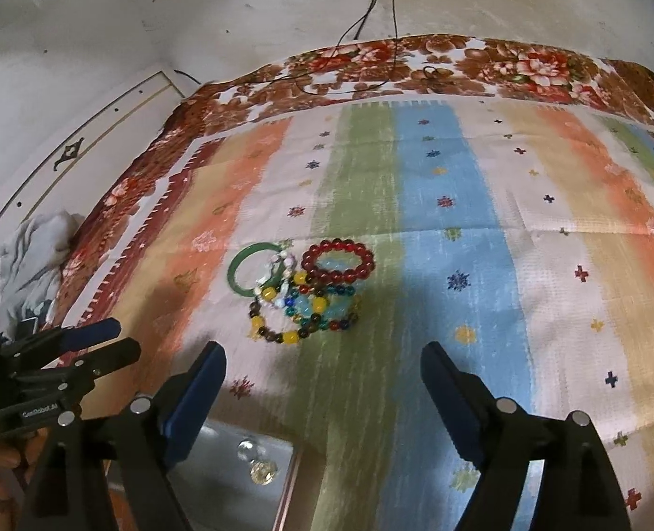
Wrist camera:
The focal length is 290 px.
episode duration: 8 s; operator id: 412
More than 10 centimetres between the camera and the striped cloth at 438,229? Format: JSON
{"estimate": true}
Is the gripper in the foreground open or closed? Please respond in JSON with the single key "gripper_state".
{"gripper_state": "open"}
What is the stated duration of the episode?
The stated duration of the episode is 8 s.
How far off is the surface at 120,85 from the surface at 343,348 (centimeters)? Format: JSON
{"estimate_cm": 121.8}
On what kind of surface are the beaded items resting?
They are resting on a cloth with multicoloured stripes and small scattered motifs.
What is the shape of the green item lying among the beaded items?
A round ring
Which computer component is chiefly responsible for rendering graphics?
The graphics processing unit (GPU)
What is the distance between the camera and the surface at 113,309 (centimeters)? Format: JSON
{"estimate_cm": 35.6}
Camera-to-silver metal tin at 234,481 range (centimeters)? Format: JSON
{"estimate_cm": 18.0}
